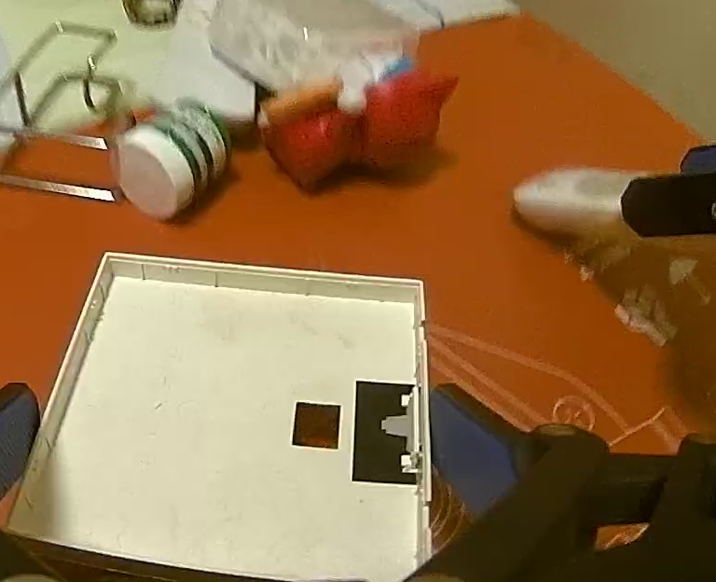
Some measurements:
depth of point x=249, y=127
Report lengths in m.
0.259 m
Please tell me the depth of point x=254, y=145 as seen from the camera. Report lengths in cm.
27.2 cm
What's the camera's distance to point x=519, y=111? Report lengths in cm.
32.3 cm
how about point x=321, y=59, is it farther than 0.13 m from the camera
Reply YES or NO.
YES
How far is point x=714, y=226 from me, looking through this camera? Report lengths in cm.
17.2 cm
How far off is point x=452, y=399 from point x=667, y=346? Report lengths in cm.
14.6 cm
